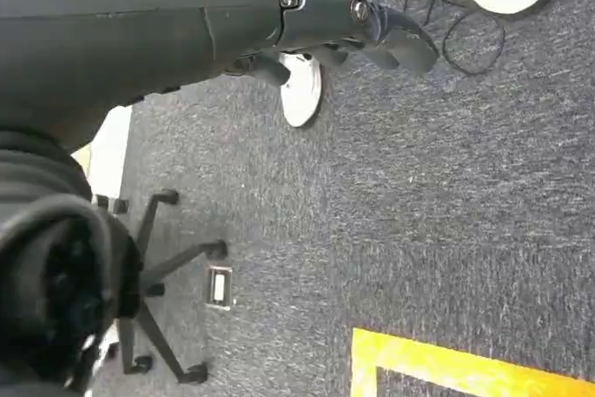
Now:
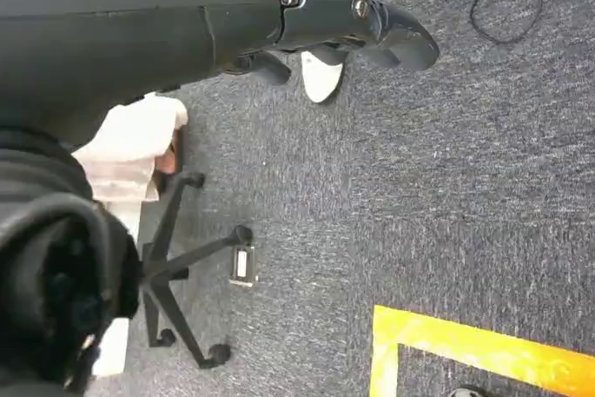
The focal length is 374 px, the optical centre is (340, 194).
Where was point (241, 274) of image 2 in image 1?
[219, 297]
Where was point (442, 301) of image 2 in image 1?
[419, 323]
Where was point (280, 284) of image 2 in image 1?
[259, 308]
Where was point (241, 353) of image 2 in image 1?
[217, 380]
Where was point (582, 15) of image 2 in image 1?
[544, 51]
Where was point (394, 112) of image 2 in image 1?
[371, 137]
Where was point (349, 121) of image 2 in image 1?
[327, 145]
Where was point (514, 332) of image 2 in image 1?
[489, 353]
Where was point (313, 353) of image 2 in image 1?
[291, 378]
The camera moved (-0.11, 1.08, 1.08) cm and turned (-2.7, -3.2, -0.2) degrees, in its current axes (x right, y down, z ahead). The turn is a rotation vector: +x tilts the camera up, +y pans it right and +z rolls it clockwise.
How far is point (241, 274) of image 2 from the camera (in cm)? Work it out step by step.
Match in image 1: (219, 297)
Lens distortion: small
Without the rotation = (219, 297) rotated by (2.7, 3.2, 0.2) degrees = (243, 276)
Parallax in x = 243 - 241 = 2 px, too small to triangulate
Depth: about 99.7 cm
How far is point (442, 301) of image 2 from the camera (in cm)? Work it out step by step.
Match in image 1: (419, 323)
Lens distortion: small
Without the rotation = (419, 323) rotated by (2.7, 3.2, 0.2) degrees = (439, 305)
Parallax in y = 305 - 301 = 4 px, too small to triangulate
Depth: about 60.0 cm
